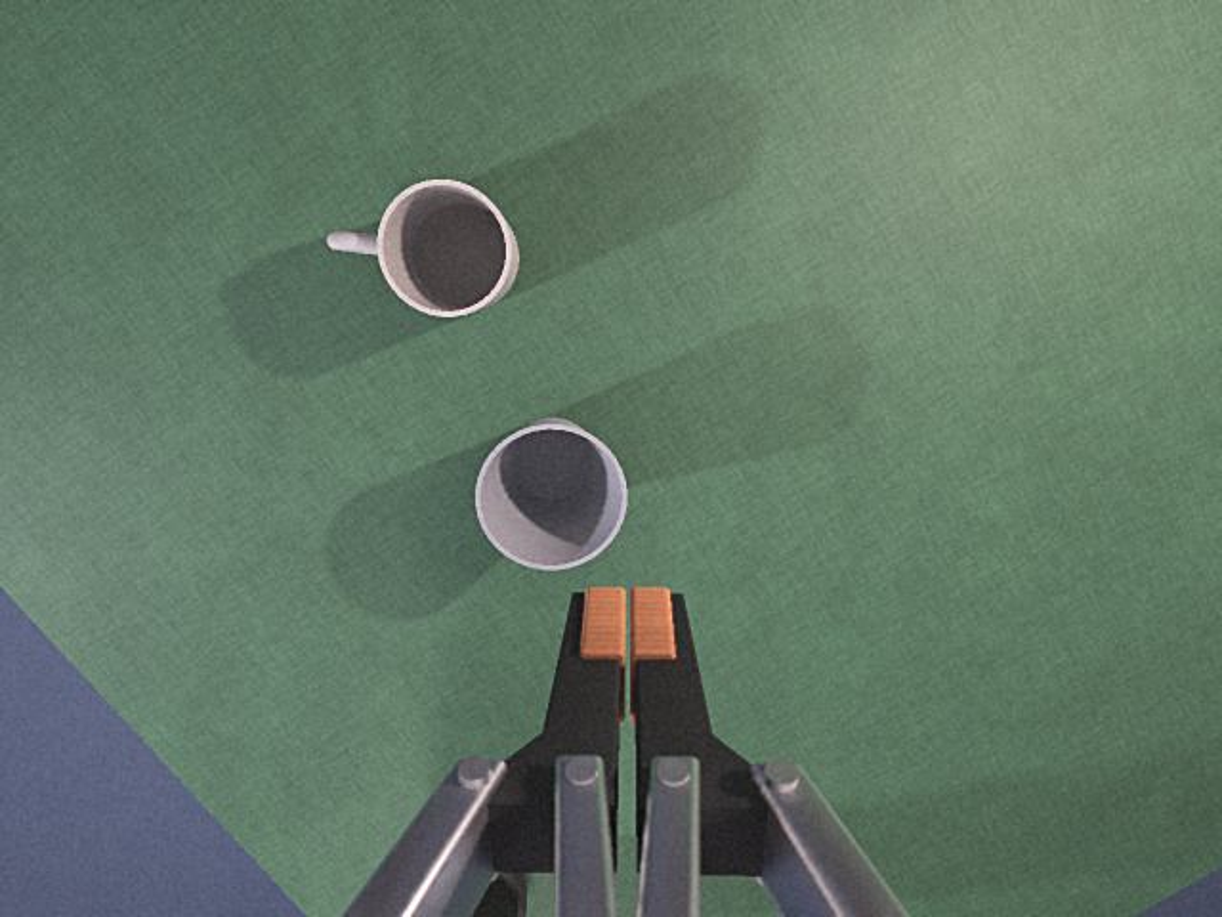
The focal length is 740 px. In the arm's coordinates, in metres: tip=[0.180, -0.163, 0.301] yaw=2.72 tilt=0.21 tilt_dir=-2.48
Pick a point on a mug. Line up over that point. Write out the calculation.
Mug: at (442, 249)
Spot straight below the gripper: (574, 385)
Gap right in the image ≈ -0.087 m
Gap up in the image ≈ 0.090 m
Image right, in the arm's axes = (cos(yaw), sin(yaw)) = (cos(2.72), sin(2.72)) = (-0.912, 0.409)
Image up, in the arm's axes = (-sin(yaw), cos(yaw)) = (-0.409, -0.912)
Move = gap right × image right + gap up × image up = -0.087 × (-0.912, 0.409) + 0.090 × (-0.409, -0.912) = (0.043, -0.118) m
New position = tip + move = (0.180, -0.163) + (0.043, -0.118) = (0.223, -0.281) m
Length of the move = √(0.043² + (-0.118)²) = 0.126 m
Lined up before the move (within 0.02 m)? 0.126 ≥ 0.02, so no
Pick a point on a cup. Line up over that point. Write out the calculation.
Cup: at (550, 495)
Spot straight below the gripper: (574, 385)
Gap right in the image ≈ -0.019 m
Gap up in the image ≈ -0.078 m
Image right, in the arm's axes = (cos(yaw), sin(yaw)) = (cos(2.72), sin(2.72)) = (-0.912, 0.409)
Image up, in the arm's axes = (-sin(yaw), cos(yaw)) = (-0.409, -0.912)
Move = gap right × image right + gap up × image up = -0.019 × (-0.912, 0.409) + (-0.078) × (-0.409, -0.912) = (0.049, 0.063) m
New position = tip + move = (0.180, -0.163) + (0.049, 0.063) = (0.229, -0.100) m
Length of the move = √(0.049² + 0.063²) = 0.080 m
Lined up before the move (within 0.02 m)? 0.080 ≥ 0.02, so no
